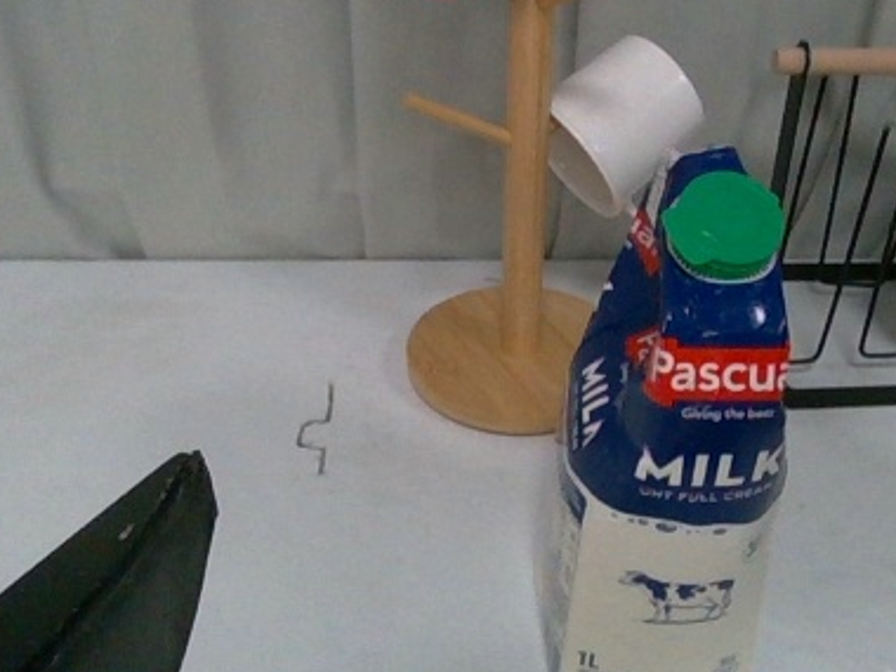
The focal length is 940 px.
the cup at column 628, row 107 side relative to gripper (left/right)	Right.
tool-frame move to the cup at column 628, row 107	Right: 56 mm / down: 94 mm / forward: 360 mm.
